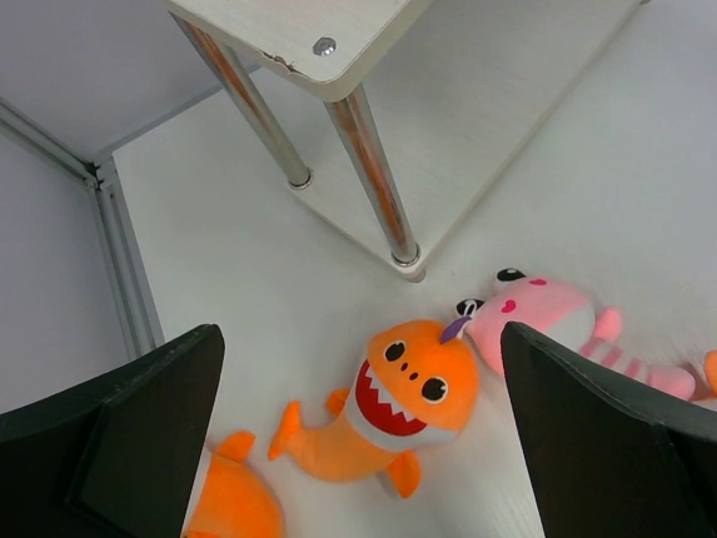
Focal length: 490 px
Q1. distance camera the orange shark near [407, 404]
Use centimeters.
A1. That's 42.6 centimeters.

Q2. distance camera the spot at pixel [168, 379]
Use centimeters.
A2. That's 10.9 centimeters.

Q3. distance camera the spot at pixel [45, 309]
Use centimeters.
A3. That's 55.0 centimeters.

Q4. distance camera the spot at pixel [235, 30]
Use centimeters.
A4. That's 26.6 centimeters.

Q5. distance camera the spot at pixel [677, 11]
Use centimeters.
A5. That's 59.5 centimeters.

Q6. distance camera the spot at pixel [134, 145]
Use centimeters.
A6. That's 73.6 centimeters.

